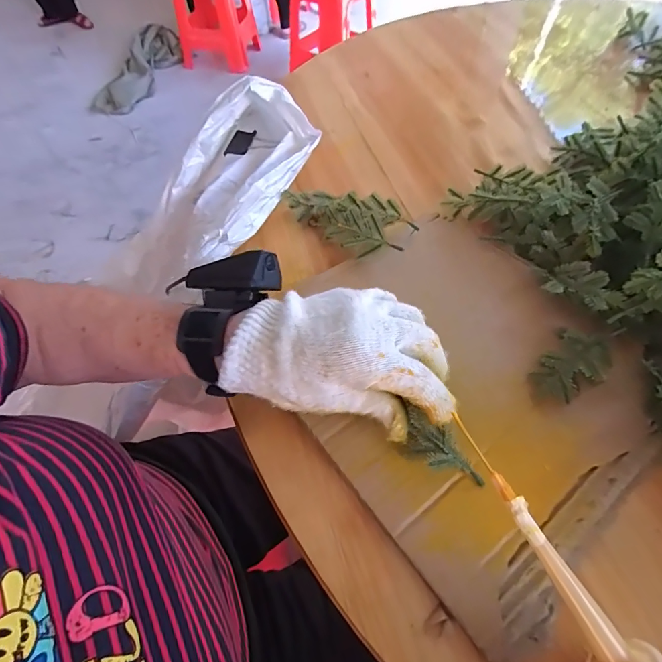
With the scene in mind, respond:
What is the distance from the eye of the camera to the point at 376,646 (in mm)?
226

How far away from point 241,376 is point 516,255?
0.280 m

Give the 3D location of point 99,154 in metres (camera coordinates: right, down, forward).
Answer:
(-0.987, -0.753, 1.708)

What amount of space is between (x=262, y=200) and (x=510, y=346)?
266 mm

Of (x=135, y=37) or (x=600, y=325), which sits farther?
(x=135, y=37)

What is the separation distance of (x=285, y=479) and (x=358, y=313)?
0.130 m

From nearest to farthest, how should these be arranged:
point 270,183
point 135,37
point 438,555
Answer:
point 438,555, point 270,183, point 135,37

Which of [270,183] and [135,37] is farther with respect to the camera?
[135,37]

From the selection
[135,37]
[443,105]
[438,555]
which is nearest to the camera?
[438,555]

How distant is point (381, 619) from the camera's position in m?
0.232

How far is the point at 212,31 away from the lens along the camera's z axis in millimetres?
2148

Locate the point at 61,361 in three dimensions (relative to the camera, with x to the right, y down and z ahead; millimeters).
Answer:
(-194, 22, 289)

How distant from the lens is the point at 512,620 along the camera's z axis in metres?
0.229

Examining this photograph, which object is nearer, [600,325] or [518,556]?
[518,556]

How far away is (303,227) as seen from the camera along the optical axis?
1.392 ft

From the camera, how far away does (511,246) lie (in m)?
0.379

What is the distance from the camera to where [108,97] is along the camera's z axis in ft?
6.358

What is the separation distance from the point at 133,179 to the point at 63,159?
1.094ft

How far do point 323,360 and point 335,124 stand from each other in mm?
486

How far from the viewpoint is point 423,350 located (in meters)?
0.249

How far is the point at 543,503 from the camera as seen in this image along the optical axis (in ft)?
0.860

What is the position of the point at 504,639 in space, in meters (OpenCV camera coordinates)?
(0.097, 0.173, 0.225)

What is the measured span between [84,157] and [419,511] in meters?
2.016
